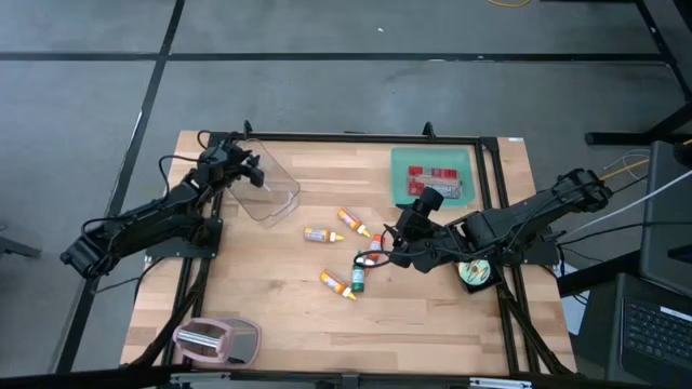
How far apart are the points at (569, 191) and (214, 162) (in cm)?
77.0
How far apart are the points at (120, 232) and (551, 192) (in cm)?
86.6
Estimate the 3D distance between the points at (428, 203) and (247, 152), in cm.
57.8
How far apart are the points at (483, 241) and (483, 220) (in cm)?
3.9
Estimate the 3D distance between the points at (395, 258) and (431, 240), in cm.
13.3
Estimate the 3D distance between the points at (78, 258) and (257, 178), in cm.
43.4
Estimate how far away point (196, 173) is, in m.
0.877
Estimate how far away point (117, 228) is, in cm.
71.4
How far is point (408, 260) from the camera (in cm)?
77.1
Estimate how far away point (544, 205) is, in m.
0.637
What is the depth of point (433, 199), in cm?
75.3
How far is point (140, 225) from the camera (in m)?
0.763
